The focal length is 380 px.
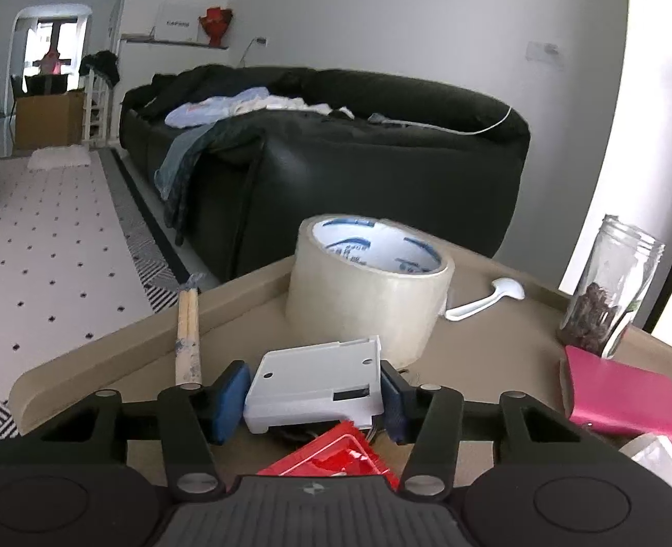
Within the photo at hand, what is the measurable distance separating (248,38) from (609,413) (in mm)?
3558

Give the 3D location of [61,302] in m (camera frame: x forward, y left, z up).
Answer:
(0.796, 0.694, -0.071)

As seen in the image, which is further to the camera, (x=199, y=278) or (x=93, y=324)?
(x=199, y=278)

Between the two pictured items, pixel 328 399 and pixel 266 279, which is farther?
pixel 266 279

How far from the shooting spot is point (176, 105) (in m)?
1.614

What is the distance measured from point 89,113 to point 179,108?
2.114m

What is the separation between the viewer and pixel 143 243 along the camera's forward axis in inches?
46.18

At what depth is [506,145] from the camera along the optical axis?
1.118 metres

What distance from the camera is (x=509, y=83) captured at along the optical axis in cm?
126.7

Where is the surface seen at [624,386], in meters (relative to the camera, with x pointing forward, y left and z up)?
(0.183, -0.183, -0.069)

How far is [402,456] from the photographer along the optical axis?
12.2 centimetres

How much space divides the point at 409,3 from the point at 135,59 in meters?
2.660

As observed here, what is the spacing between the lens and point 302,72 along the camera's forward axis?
6.033ft

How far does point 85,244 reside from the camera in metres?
1.082

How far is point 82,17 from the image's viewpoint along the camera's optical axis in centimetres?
288.2

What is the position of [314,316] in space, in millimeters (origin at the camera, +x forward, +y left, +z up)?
(195, 11, -22)

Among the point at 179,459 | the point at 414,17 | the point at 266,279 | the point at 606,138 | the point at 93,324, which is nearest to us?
the point at 179,459

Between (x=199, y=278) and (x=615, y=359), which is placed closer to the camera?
(x=615, y=359)

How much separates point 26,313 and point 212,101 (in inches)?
45.91

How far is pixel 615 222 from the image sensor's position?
229mm

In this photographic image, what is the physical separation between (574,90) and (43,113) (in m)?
3.548

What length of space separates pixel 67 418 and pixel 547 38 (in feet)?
5.305

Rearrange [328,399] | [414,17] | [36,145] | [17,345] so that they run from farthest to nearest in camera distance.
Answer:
1. [36,145]
2. [414,17]
3. [17,345]
4. [328,399]
